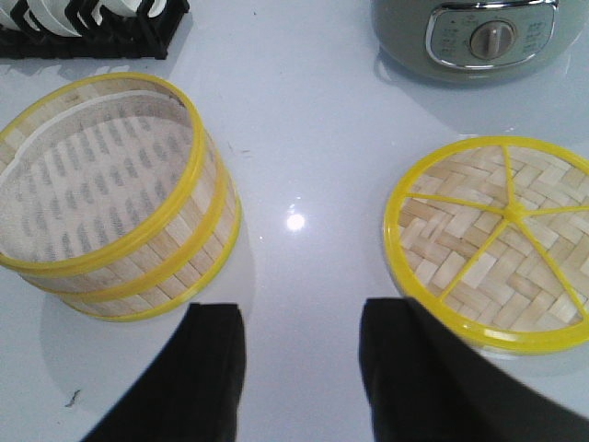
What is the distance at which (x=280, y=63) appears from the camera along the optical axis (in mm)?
620

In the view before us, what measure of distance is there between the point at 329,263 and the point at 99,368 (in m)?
0.243

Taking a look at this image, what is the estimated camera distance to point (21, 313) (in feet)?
1.585

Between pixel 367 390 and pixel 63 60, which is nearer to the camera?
pixel 367 390

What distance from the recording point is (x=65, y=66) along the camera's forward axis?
69.9 cm

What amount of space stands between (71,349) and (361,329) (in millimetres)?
431

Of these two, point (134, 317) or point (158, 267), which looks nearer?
point (158, 267)

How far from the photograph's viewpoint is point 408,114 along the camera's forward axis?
0.536 m

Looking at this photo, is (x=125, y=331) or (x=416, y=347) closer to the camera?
(x=416, y=347)

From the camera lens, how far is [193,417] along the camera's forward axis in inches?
2.83

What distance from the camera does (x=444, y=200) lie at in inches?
16.94

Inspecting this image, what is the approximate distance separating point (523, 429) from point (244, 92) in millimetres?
578

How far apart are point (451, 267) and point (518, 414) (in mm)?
349

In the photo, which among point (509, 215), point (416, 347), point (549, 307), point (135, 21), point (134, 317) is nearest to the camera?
point (416, 347)

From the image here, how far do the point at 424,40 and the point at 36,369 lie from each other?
1.697 ft

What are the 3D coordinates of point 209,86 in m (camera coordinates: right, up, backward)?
(-0.112, 0.169, -0.620)

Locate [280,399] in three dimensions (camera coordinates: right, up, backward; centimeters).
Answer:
(-1.0, -16.3, -39.4)

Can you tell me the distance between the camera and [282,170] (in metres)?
0.524

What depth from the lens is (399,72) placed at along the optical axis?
0.573 metres

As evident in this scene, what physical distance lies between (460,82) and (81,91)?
42.6 cm

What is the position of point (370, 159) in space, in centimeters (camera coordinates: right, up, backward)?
(8.9, 5.7, -51.2)

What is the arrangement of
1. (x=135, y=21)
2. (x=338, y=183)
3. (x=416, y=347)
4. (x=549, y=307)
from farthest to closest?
(x=135, y=21) → (x=338, y=183) → (x=549, y=307) → (x=416, y=347)

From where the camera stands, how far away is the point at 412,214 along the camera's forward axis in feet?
1.437
